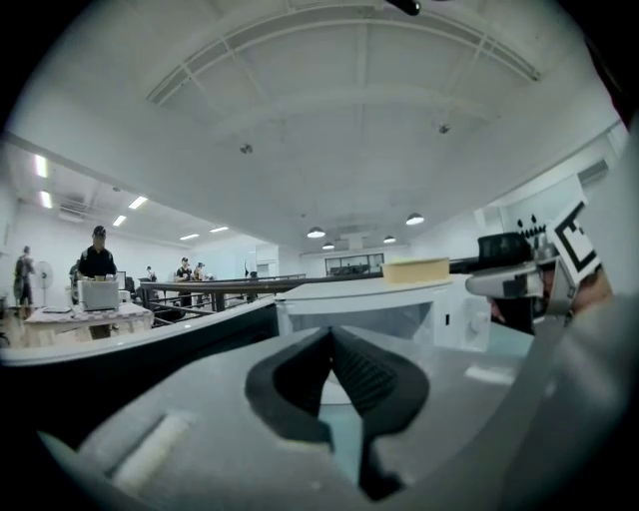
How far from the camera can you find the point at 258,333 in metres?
0.22

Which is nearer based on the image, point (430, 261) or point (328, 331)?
point (328, 331)

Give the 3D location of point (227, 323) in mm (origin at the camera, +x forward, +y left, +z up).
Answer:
(161, 123, -90)

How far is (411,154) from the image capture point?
2566 millimetres

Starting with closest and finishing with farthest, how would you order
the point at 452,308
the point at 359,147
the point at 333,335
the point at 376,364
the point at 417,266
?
the point at 376,364 < the point at 333,335 < the point at 452,308 < the point at 417,266 < the point at 359,147

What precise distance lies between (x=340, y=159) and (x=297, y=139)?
39.04 inches

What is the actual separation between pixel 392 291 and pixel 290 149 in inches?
124.93

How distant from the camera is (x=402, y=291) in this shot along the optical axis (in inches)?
10.45

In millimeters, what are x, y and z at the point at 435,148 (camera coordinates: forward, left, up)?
(2272, -2222, 2108)

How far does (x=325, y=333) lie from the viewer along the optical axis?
0.10 metres

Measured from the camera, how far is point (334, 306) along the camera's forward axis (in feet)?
0.92

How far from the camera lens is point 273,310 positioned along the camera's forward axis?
271 millimetres

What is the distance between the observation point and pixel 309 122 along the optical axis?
6.778ft

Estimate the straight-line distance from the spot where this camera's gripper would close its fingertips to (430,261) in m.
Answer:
0.30

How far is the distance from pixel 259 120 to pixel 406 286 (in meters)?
3.02

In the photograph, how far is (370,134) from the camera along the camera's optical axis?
2.29 meters

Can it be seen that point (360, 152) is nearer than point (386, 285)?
No

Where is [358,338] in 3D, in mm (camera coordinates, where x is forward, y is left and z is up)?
(84, -21, -52)

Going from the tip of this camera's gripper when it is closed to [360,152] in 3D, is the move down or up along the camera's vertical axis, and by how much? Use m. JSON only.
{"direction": "up", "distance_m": 2.094}

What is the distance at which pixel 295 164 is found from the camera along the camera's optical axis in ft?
9.48

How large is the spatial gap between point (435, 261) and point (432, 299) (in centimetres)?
9.8

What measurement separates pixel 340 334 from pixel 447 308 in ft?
0.90

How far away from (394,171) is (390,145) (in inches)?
29.58

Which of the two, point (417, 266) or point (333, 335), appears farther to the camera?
point (417, 266)

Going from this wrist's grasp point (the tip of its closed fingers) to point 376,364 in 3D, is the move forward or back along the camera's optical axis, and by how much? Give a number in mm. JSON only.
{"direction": "back", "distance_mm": 50}

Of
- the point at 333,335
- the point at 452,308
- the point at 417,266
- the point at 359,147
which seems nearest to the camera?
the point at 333,335

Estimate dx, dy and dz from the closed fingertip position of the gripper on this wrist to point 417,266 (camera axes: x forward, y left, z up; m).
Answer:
(0.202, -0.202, 0.021)
